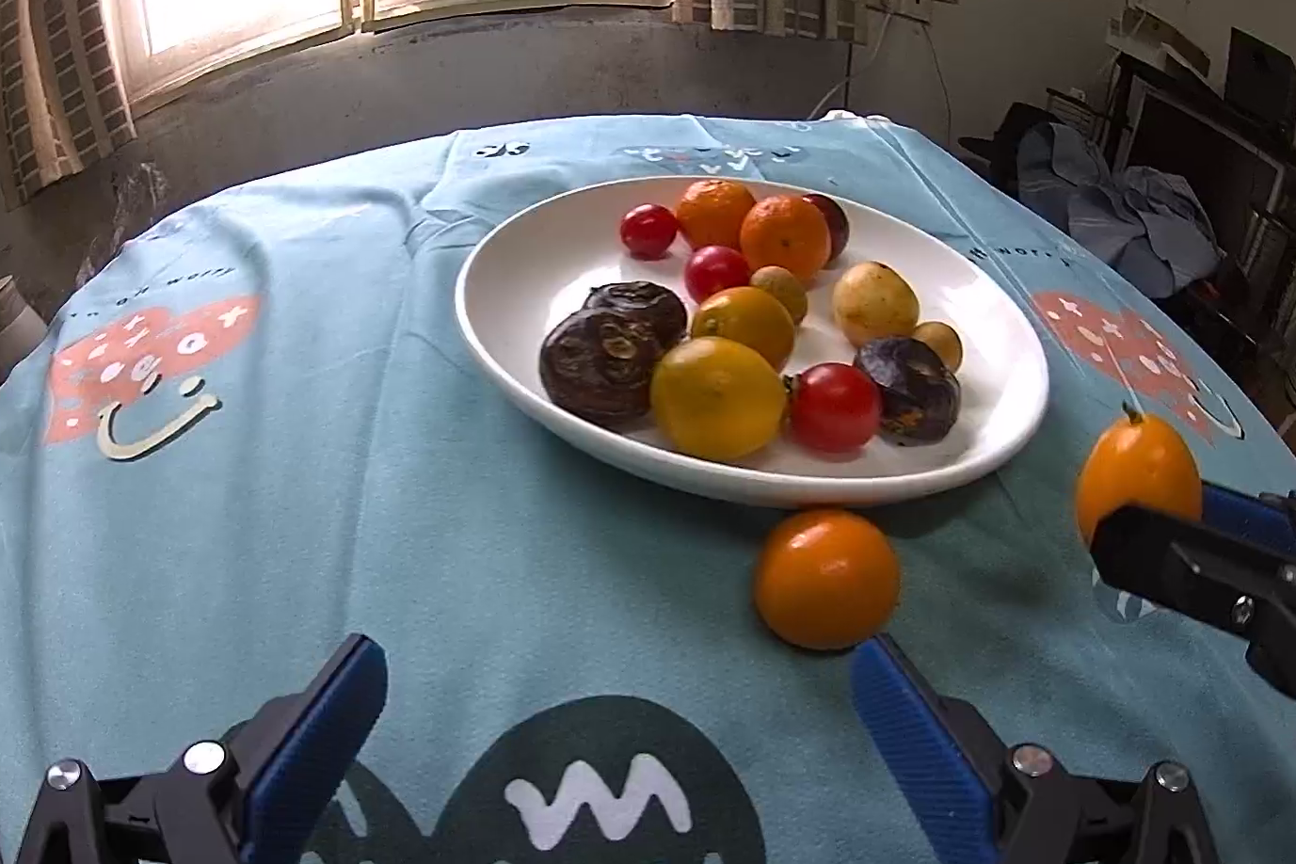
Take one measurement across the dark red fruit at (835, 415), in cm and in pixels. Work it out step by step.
Actual span ~ 3.0 cm
Opposite edges: (835, 362), (835, 453)
Span in pixels = 453 - 362 = 91 px
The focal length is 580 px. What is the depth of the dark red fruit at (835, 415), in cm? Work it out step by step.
Distance from the camera = focal length * actual span / span in pixels = 580 * 3.0 / 91 = 19.1 cm
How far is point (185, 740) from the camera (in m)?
0.116
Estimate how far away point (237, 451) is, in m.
0.192
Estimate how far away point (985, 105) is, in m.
0.923
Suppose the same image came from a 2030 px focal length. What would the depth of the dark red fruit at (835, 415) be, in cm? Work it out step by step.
Distance from the camera = focal length * actual span / span in pixels = 2030 * 3.0 / 91 = 66.9 cm
